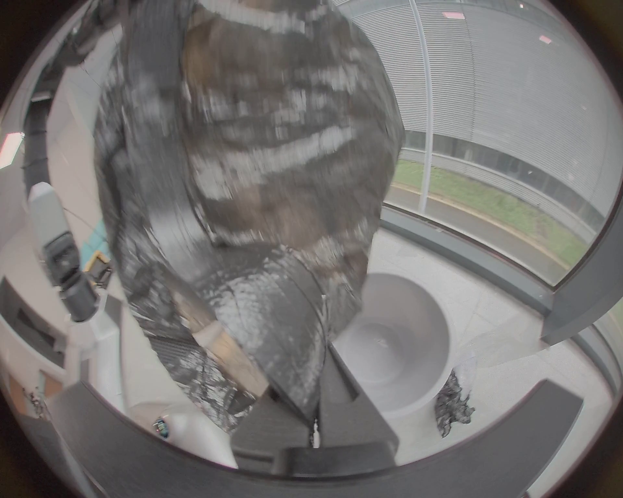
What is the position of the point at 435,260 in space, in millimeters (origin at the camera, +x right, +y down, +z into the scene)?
(416, 37, 486)

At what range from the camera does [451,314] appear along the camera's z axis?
14.57 inches

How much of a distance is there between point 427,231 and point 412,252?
0.305 feet

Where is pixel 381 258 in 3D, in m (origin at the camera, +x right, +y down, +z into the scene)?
(0.245, 0.031, 0.563)

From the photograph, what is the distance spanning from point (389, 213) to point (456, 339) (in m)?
0.49

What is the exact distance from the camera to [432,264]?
48.3cm

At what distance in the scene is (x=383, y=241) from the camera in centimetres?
60.5

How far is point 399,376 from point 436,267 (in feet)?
1.15

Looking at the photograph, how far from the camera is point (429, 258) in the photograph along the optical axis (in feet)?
1.64

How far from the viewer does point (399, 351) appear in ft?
1.21

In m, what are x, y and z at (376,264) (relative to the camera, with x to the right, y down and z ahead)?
(0.222, 0.050, 0.554)

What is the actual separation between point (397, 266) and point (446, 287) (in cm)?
17.1

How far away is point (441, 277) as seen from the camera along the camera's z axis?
0.45 m

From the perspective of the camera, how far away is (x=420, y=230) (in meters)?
0.53

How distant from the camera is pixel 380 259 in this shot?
562mm

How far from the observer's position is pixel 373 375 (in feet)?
1.15

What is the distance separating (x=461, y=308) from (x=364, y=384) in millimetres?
341
